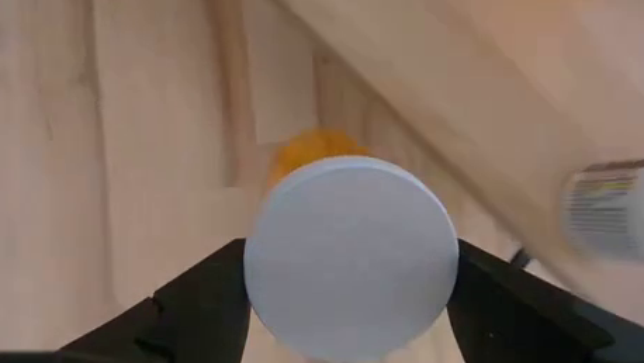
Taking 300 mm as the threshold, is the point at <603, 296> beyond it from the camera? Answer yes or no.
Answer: no
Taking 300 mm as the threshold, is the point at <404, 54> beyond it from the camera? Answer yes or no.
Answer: no
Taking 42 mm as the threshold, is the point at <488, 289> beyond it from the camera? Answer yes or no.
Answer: yes
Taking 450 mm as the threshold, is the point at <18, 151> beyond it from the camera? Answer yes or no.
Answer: no
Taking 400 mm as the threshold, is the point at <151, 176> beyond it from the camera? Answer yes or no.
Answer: no
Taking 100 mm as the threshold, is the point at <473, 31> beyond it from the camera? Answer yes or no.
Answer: yes
